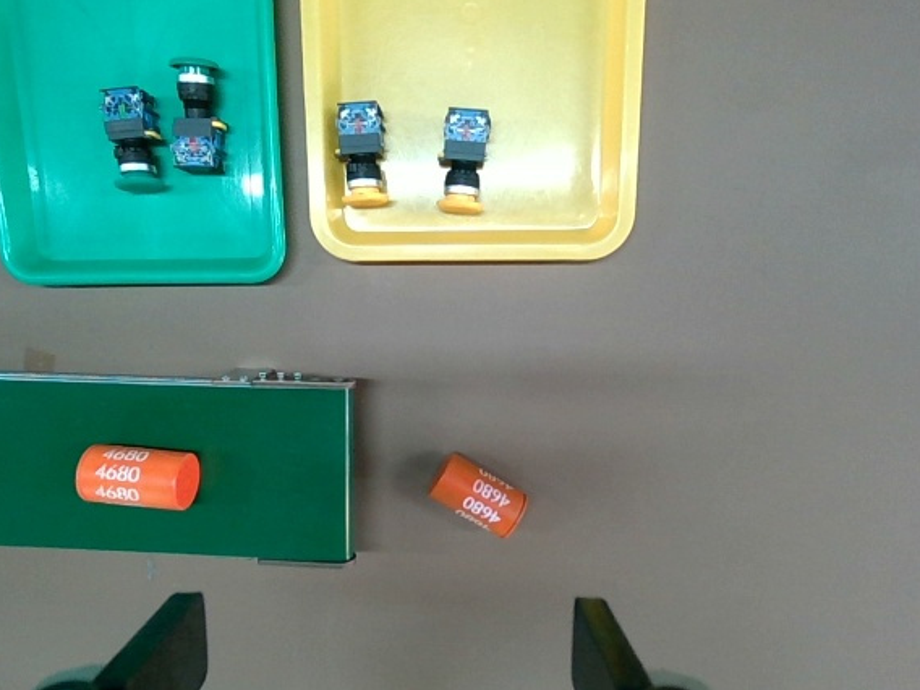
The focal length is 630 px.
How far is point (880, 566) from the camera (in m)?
0.58
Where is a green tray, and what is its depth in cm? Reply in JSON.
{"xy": [49, 51], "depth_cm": 52.8}
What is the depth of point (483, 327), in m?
0.56
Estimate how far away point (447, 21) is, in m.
0.51
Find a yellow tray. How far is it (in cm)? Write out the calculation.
Location: (549, 62)
Edges: (306, 127), (637, 127)
Apparent size = 637 − 306 = 331 px
True size ≈ 26.4 cm
Distance = focal length × true size / apparent size = 630 × 26.4 / 331 = 50.2 cm
